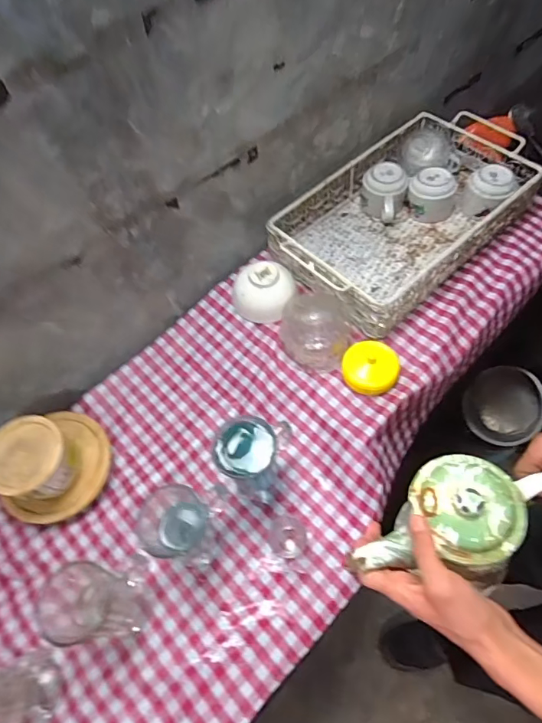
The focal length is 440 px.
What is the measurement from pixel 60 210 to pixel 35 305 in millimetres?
126

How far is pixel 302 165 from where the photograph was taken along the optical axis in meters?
0.720

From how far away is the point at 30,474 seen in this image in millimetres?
539

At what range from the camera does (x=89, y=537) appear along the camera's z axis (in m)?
0.586

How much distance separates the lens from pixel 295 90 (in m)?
0.612

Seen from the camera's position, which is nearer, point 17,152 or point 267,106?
point 17,152

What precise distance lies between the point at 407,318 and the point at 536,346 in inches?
19.74

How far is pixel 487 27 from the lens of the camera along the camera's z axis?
0.855 metres

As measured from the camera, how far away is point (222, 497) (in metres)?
0.621

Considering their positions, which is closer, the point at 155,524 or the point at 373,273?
the point at 155,524

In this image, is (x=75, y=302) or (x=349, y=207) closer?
(x=75, y=302)

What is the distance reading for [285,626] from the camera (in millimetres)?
534

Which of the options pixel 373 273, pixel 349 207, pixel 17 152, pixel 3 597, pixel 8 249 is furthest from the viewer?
pixel 349 207

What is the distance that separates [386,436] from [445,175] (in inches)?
18.24

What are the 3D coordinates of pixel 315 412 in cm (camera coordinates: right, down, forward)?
(6.4, 7.4, 64.4)

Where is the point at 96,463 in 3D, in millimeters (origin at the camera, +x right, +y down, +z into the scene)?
(-243, 143, 616)

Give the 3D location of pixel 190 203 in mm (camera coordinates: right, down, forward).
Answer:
(-113, -221, 617)

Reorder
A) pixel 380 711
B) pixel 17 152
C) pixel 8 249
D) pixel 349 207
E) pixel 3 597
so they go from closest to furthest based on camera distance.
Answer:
pixel 17 152, pixel 8 249, pixel 3 597, pixel 349 207, pixel 380 711

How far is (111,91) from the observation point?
44.7 centimetres

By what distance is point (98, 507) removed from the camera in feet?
2.006

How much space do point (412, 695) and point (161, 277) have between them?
1131mm

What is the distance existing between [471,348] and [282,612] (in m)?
0.467

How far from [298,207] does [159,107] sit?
0.981 feet
